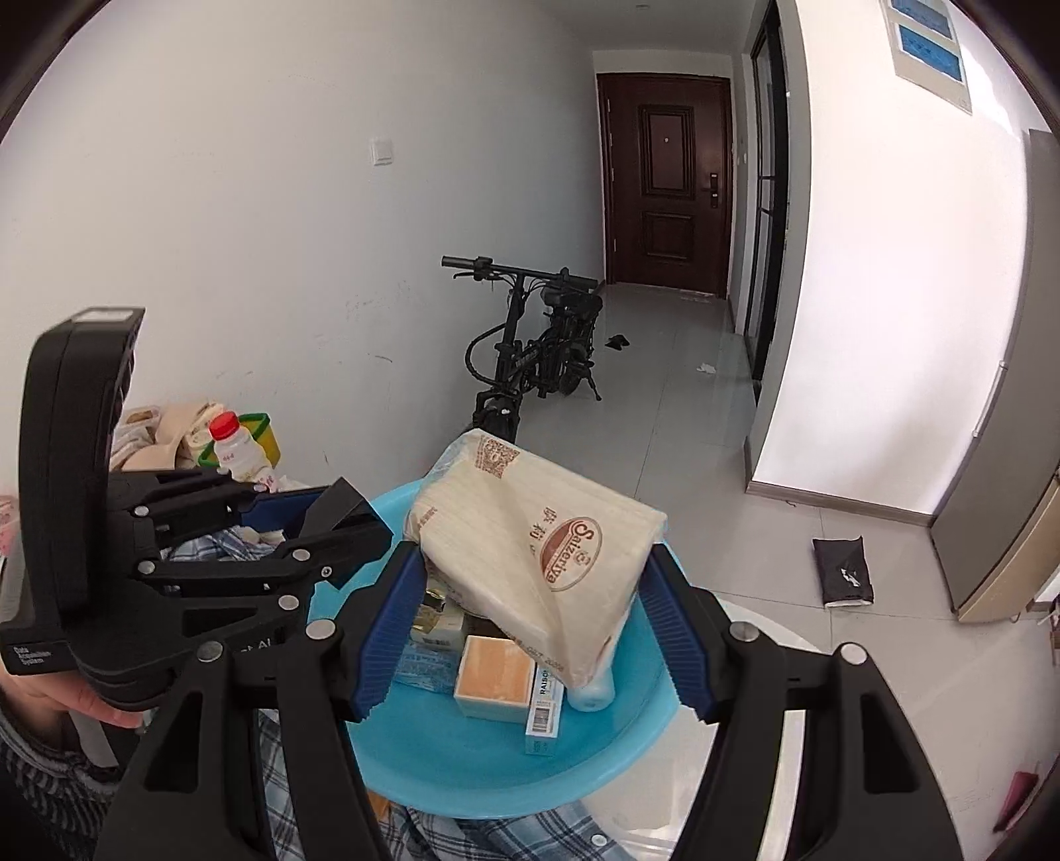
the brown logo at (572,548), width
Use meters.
0.015 meters.
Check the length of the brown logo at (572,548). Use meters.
0.021 meters.
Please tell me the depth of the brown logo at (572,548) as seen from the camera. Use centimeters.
10.8 centimeters.
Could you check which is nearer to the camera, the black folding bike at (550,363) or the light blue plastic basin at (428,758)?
The light blue plastic basin.
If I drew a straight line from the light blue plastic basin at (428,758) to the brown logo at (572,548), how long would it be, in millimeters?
270 millimeters.
